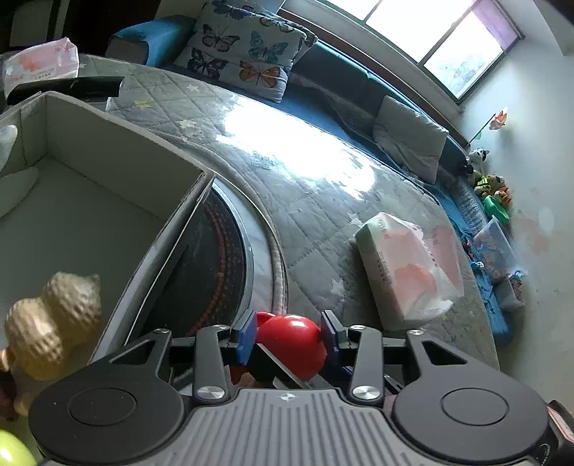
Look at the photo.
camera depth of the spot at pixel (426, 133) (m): 1.566
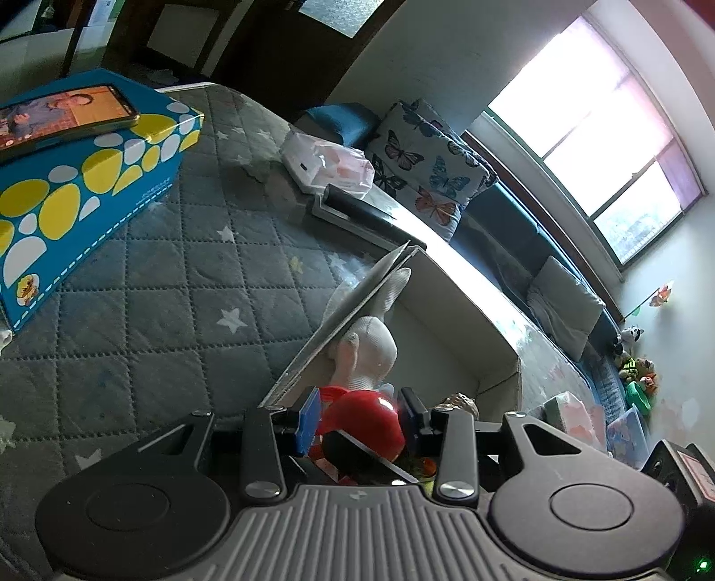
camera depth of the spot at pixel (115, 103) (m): 0.156
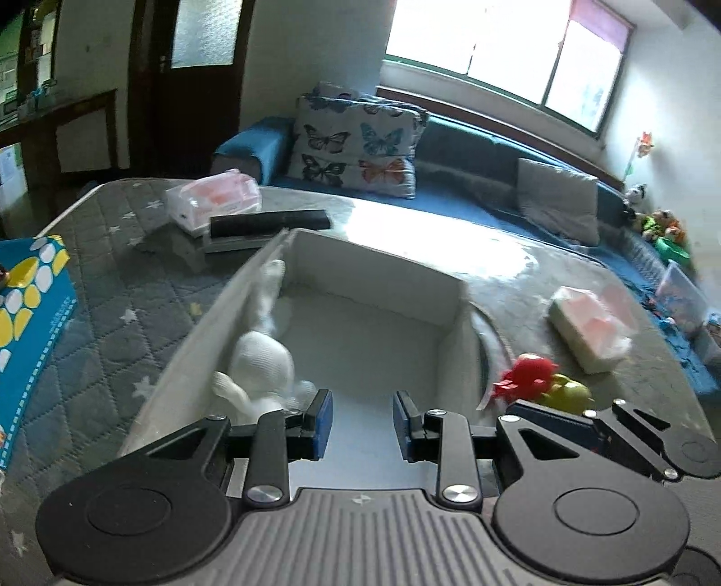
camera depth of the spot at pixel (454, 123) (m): 1.644
